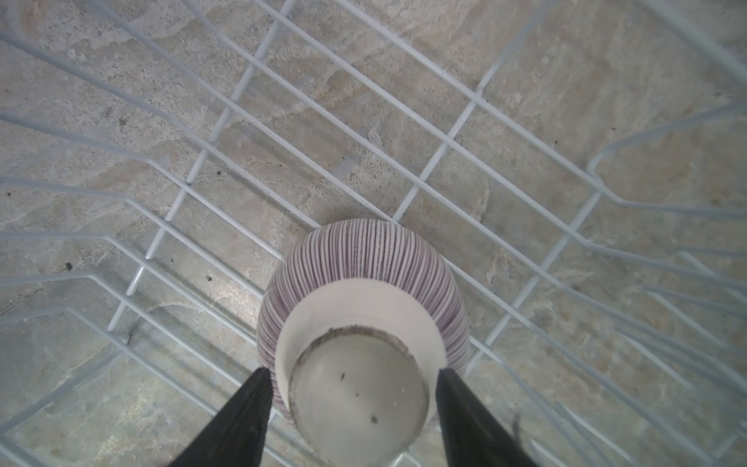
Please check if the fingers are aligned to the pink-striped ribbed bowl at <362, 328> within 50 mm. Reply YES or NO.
YES
